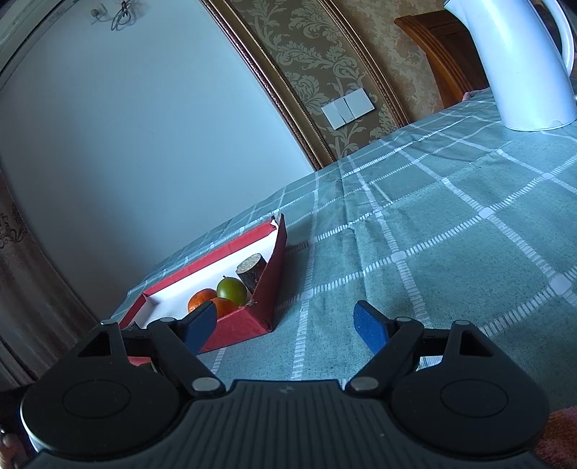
The checked tablecloth at x=432, y=231 is it farther from camera than the spot at x=277, y=206?
Answer:
No.
Of the two, the spot at x=399, y=188 and the spot at x=57, y=176, which is closest to the camera?
Answer:
the spot at x=399, y=188
Please tell me the depth of the spot at x=227, y=86 as seen from the camera.
Answer:
Close to 813 mm.
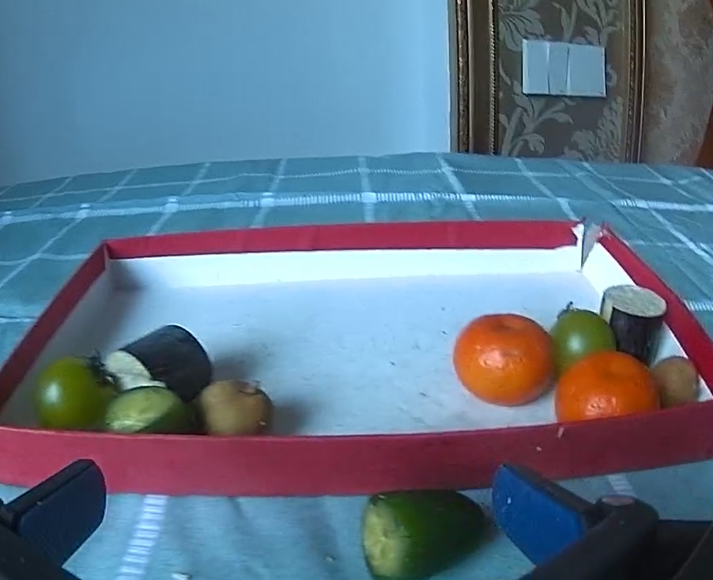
The green tomato at x=73, y=392 is it farther from camera than the eggplant stub at x=634, y=324?
Answer:
No.
Of the two, the green fruit at x=582, y=335 and the red tray at x=357, y=462, which is closest to the camera?
Answer:
the red tray
Please tell me the depth of the small brown fruit at x=677, y=380 as seen from the camera.
Answer:
Close to 227 mm.
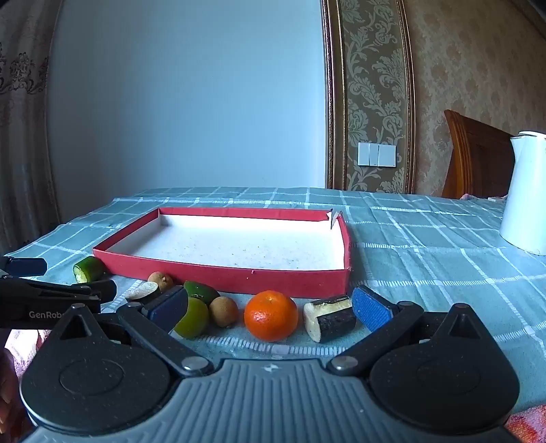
The small brown fruit at x=224, y=311 is it farther from camera than the red tray at x=239, y=276?
Answer:
No.
Of the two, the green-yellow fruit at x=193, y=317 and the spot at x=261, y=195, which is closest to the camera?
Answer:
the green-yellow fruit at x=193, y=317
Please tell me the depth of the orange at x=270, y=315 as seen from the camera.
Answer:
Close to 185 mm.
